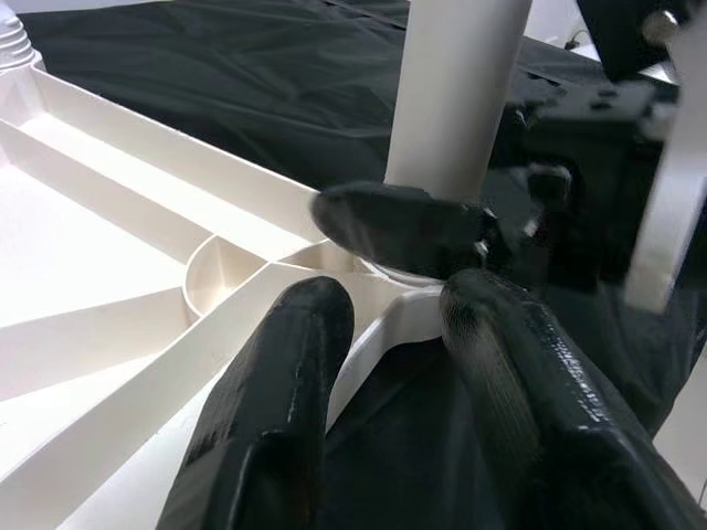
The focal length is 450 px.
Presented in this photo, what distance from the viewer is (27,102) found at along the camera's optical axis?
295 millimetres

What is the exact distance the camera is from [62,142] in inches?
11.45

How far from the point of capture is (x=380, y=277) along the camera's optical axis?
174 mm

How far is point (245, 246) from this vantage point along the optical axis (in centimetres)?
20.2

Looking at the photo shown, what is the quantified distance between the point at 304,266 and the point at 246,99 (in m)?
0.242

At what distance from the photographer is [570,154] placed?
119 millimetres

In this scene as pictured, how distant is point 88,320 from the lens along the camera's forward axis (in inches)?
6.62

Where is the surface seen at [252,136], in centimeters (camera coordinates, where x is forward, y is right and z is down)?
(33.3, -7.7, -9.4)

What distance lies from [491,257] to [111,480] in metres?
0.134

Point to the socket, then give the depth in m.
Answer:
[398,287], 0.172 m

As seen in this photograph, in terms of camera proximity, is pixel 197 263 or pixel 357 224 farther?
pixel 197 263

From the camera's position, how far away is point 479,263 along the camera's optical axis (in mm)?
145

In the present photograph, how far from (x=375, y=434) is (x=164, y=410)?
0.260 ft

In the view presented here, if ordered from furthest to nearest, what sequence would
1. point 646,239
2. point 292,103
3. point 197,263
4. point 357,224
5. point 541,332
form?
point 292,103, point 197,263, point 357,224, point 646,239, point 541,332

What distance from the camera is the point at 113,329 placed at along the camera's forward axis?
0.174 m

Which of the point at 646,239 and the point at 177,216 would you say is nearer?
the point at 646,239

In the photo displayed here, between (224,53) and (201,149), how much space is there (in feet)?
0.854

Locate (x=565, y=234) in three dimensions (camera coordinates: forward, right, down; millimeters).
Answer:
(128, 59, -8)
